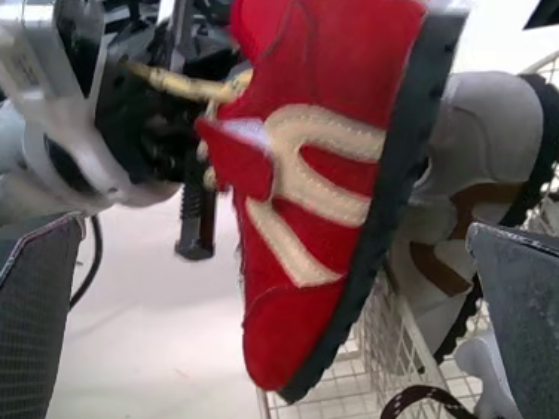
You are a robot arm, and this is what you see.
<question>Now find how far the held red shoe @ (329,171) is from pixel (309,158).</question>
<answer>7 millimeters</answer>
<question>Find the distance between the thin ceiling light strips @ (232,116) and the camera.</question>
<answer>thin ceiling light strips not visible</answer>
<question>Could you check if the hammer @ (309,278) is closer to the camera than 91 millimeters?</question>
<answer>no hammer visible</answer>
